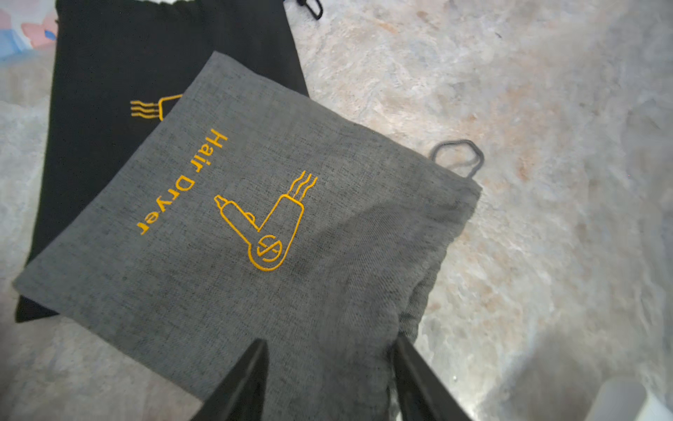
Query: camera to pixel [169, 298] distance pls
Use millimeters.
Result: Pixel [169, 298] sits about 152 millimetres away.
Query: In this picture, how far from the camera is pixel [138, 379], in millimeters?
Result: I'd estimate 151 millimetres.
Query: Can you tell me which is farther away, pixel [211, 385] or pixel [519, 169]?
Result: Pixel [519, 169] is farther.
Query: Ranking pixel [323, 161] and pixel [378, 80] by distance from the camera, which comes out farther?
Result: I'd go with pixel [378, 80].
